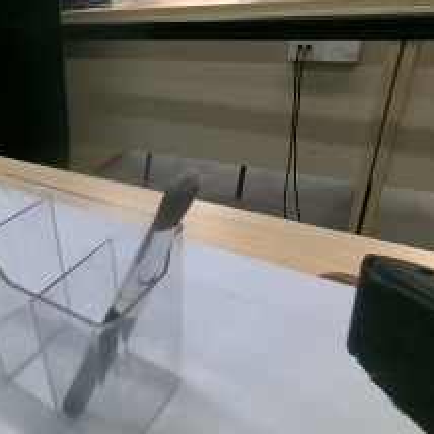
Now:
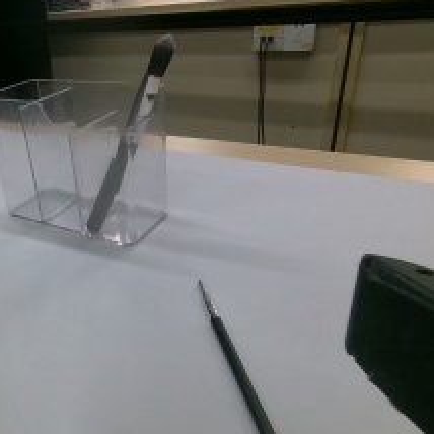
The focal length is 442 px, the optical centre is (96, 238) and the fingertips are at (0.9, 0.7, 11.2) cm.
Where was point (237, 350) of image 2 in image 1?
out of view
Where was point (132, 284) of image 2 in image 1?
out of view
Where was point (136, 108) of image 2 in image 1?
[138, 268]
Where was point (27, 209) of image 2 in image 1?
out of view
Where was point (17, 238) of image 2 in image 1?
out of view
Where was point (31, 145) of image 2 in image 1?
out of view
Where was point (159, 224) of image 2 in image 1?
[166, 404]
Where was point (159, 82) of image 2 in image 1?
[172, 236]
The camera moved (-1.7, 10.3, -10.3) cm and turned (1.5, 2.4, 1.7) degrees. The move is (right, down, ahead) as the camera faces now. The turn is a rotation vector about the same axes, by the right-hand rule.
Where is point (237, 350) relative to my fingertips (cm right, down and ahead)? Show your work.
Match in image 1: out of view, so can't triangulate
Estimated depth ≈ 22.0 cm
Right of the camera = (x - centre x) · depth / focal length = (237 - 96) · 22.0 / 442 = 7.0 cm
Down from the camera = (y - centre y) · depth / focal length = (350 - 238) · 22.0 / 442 = 5.6 cm
Offset = (right, down, depth) - fingertips = (7.0, 5.6, 22.0) - (0.9, 0.7, 11.2) = (6.1, 4.9, 10.8) cm
Between the fingers? no
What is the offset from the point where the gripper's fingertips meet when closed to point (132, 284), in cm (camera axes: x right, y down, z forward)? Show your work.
Match in image 1: out of view, so can't triangulate
Estimated depth ≈ 27.6 cm
Right of the camera = (x - centre x) · depth / focal length = (132 - 96) · 27.6 / 442 = 2.2 cm
Down from the camera = (y - centre y) · depth / focal length = (284 - 238) · 27.6 / 442 = 2.9 cm
Offset = (right, down, depth) - fingertips = (2.2, 2.9, 27.6) - (0.9, 0.7, 11.2) = (1.3, 2.2, 16.4) cm
Between the fingers? no
